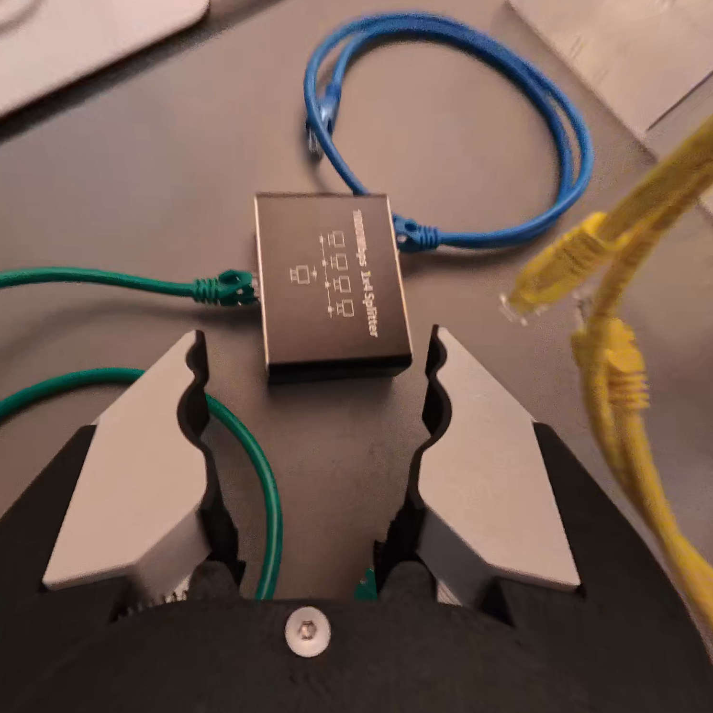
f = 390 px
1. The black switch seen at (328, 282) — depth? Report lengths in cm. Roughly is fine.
17
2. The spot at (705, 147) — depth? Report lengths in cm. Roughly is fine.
7
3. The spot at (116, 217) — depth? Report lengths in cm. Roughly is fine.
18
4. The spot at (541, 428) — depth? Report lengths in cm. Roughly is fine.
9
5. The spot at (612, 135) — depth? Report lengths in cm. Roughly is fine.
27
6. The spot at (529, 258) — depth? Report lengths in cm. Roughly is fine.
23
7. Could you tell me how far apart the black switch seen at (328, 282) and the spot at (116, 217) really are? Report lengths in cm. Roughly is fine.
11
